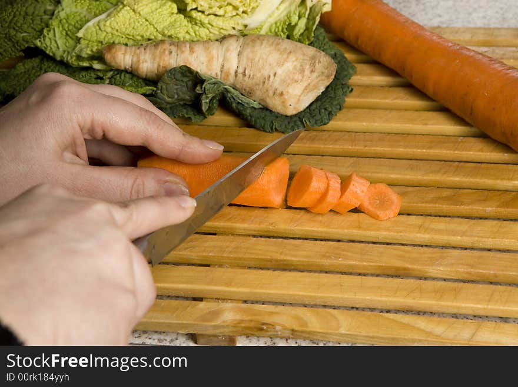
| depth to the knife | 47.5 centimetres |
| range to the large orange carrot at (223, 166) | 51.5 centimetres |
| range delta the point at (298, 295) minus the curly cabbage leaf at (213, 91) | -9.6 centimetres |
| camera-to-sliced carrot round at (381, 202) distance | 52.7 centimetres |
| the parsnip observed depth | 59.0 centimetres |
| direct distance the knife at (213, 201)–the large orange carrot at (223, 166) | 4.6 centimetres |
